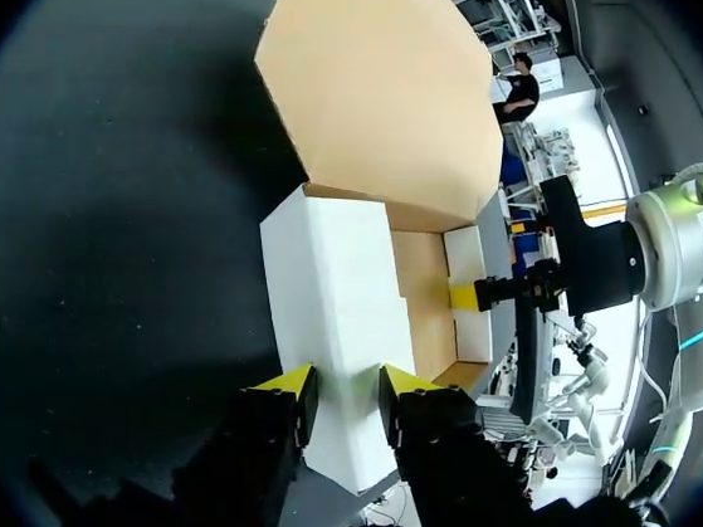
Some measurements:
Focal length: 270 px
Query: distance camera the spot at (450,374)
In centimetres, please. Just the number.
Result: 22.3
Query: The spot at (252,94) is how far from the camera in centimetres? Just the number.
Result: 12.8
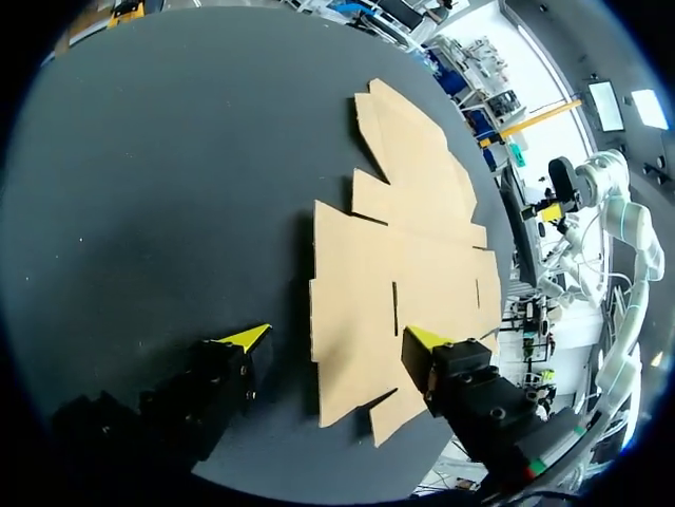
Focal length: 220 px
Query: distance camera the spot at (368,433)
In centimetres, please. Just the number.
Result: 12.9
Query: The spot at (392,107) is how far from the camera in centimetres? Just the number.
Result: 24.6
